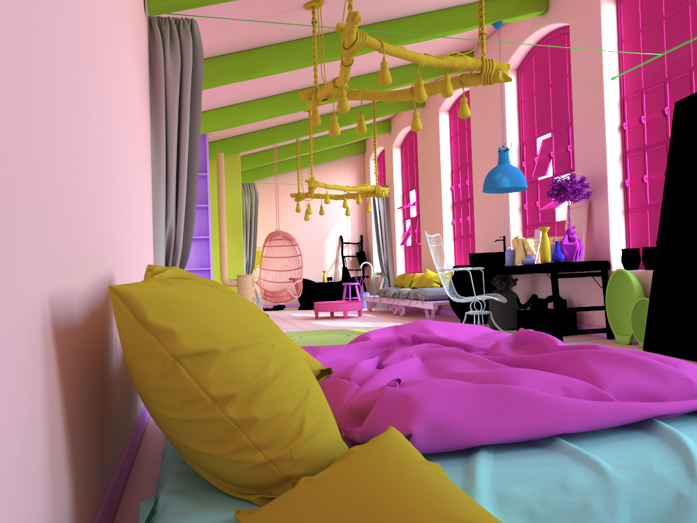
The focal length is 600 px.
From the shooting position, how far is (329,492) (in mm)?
1273

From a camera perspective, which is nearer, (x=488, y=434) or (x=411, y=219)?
(x=488, y=434)

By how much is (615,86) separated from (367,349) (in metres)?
5.04

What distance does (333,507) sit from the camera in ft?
4.05

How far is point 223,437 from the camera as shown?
4.64 ft

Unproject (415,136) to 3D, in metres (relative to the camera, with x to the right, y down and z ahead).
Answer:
(1.37, -2.69, 12.32)

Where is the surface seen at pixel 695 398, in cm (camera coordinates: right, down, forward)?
(122, 46, 212)

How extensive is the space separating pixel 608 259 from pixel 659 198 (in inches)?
31.2

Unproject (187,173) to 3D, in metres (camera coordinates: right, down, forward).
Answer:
(-1.23, -0.72, 4.60)

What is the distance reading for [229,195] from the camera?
36.8 feet

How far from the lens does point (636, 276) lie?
5942 millimetres

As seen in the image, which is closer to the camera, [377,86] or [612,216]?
[612,216]

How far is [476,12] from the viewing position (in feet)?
23.0

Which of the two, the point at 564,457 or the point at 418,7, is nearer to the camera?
the point at 564,457

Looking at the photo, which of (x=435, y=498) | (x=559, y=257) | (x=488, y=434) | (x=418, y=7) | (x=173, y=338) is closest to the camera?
(x=435, y=498)

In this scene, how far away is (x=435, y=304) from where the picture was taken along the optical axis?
29.4 feet

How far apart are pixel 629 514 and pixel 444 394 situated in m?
0.55

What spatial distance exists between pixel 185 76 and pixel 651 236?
4.64 m

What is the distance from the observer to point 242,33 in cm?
587

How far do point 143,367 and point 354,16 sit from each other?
3.38 metres

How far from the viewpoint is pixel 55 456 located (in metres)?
1.26

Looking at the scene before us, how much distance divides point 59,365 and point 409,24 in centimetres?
636

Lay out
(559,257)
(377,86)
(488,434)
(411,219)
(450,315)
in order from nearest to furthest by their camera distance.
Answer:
(488,434) → (559,257) → (377,86) → (450,315) → (411,219)
